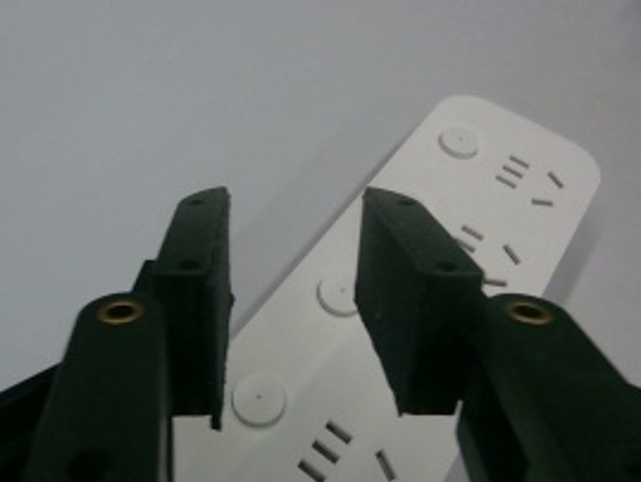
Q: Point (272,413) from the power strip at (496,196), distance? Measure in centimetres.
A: 11 centimeters
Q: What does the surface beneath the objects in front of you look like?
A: A plain, pale grey surface
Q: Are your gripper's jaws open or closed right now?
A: Open
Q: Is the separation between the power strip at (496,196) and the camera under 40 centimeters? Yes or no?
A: Yes
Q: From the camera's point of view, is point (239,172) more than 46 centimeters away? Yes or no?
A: No
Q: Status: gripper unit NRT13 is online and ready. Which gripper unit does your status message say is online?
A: The status message says gripper unit NRT13 is online.
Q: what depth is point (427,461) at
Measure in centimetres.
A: 14 centimeters
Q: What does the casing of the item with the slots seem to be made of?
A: It seems to be made of smooth white plastic.
